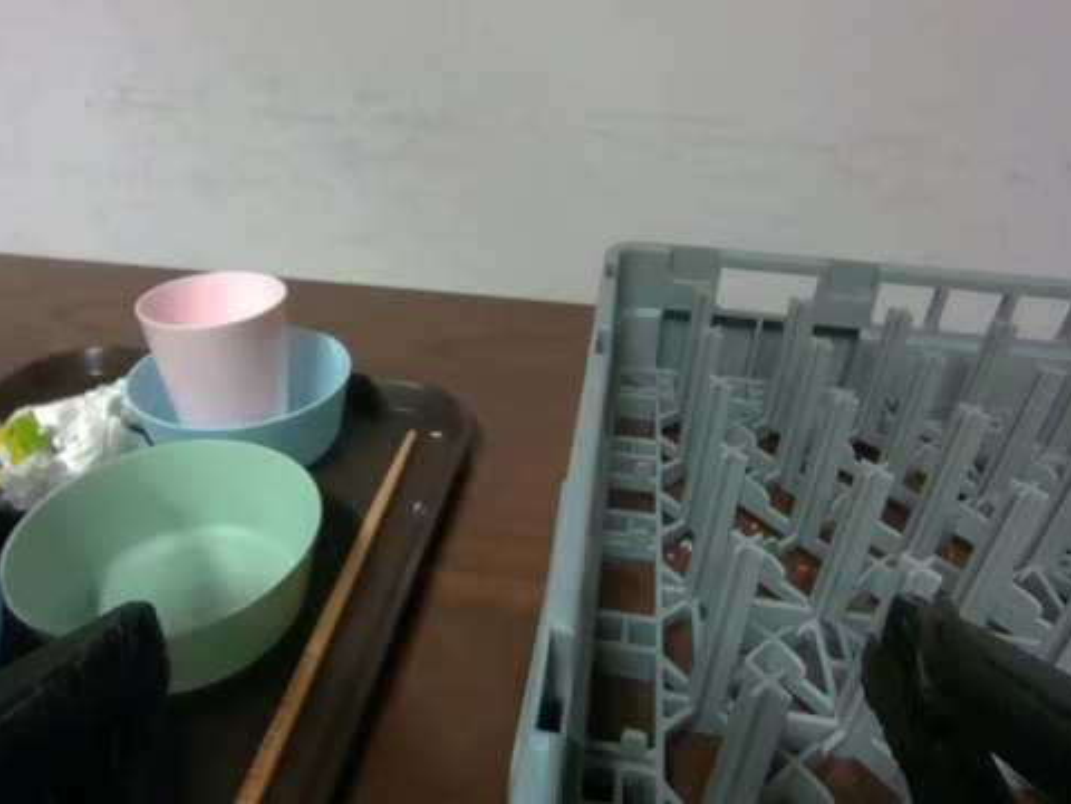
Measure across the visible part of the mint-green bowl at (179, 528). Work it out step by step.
Physical size ≈ 11.6 cm
Edge pixels: (54, 495), (301, 606)
Size in the image = √((301 - 54)² + (606 - 495)²) = 271 px
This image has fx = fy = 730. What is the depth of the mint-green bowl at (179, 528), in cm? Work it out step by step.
Distance from the camera = focal length × physical size / size in the image = 730 × 11.6 / 271 = 31.2 cm
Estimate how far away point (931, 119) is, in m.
0.500
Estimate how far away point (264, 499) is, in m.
0.337
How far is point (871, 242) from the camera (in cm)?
54.6
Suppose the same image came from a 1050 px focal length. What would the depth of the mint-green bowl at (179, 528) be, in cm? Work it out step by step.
Distance from the camera = focal length × physical size / size in the image = 1050 × 11.6 / 271 = 44.9 cm
